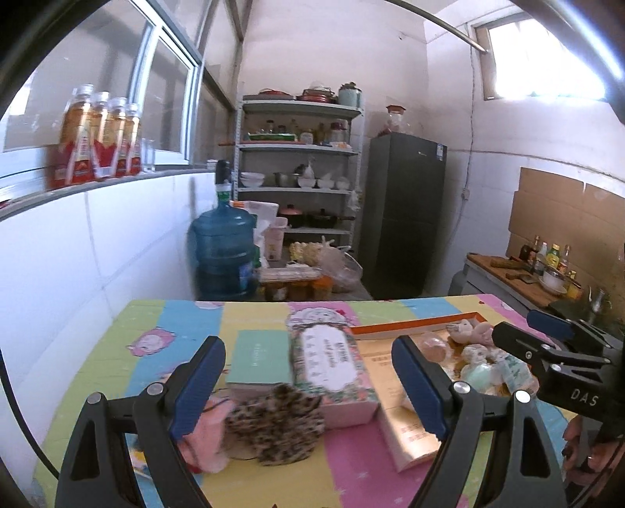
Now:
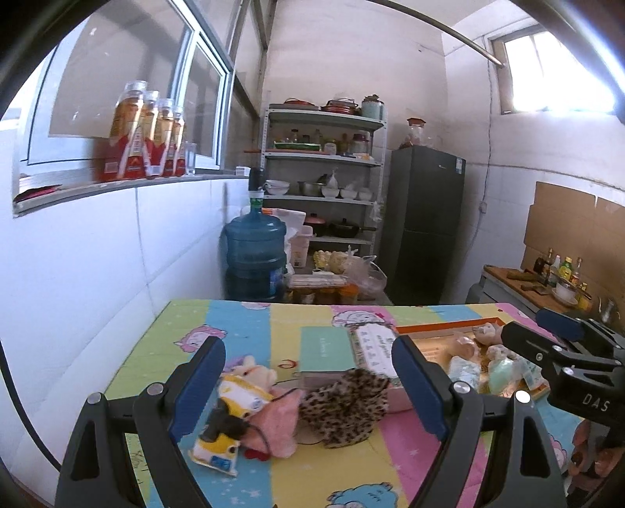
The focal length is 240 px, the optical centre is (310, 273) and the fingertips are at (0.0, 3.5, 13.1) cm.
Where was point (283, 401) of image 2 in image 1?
[212, 412]
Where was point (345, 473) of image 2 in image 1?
[281, 494]
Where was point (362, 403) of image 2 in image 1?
[293, 421]
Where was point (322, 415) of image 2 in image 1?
[253, 430]
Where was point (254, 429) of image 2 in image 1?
[183, 441]
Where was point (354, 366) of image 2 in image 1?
[285, 379]
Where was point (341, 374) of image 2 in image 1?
[270, 388]
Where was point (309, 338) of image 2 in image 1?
[243, 344]
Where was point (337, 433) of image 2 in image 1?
[271, 451]
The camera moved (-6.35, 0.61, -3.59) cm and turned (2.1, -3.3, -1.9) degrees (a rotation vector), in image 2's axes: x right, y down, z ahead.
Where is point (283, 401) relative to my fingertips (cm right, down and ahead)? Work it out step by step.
In image 1: (212, 412)
Lens distortion: too large to triangulate
Estimated depth ≈ 23.2 cm
Right of the camera ≈ -2.9 cm
Down from the camera ≈ 13.8 cm
From the fingertips = (right, down, depth) - fingertips = (-2.9, 13.8, 23.2) - (0.0, 3.5, 13.1) = (-2.9, 10.3, 10.1) cm
Between the fingers? no
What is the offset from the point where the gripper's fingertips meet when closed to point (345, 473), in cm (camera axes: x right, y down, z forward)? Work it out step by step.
In image 1: (281, 494)
Lens distortion: too large to triangulate
Estimated depth ≈ 18.2 cm
Right of the camera ≈ 3.7 cm
Down from the camera ≈ 20.8 cm
From the fingertips = (right, down, depth) - fingertips = (3.7, 20.8, 18.2) - (0.0, 3.5, 13.1) = (3.7, 17.3, 5.1) cm
Between the fingers? no
